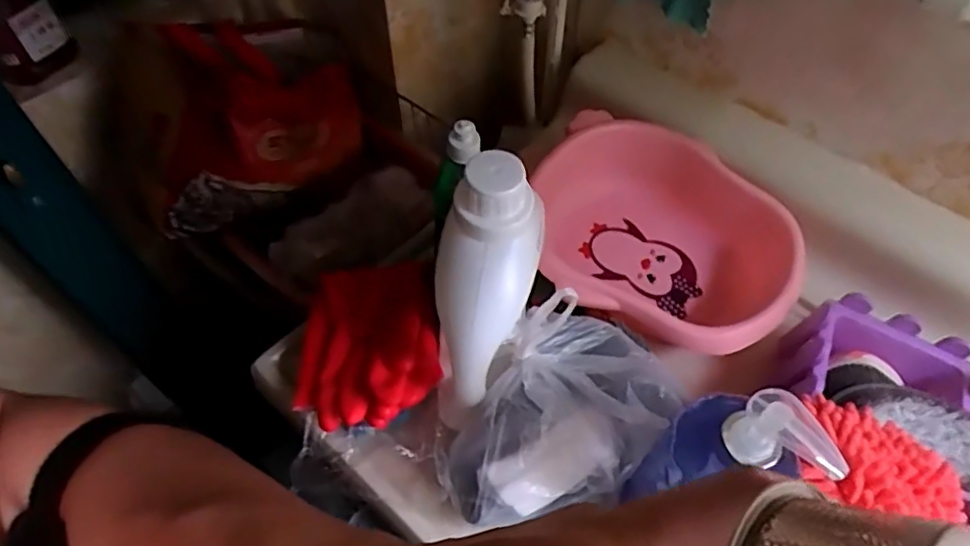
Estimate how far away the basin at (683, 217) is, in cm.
67.0
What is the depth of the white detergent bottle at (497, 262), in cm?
49.4
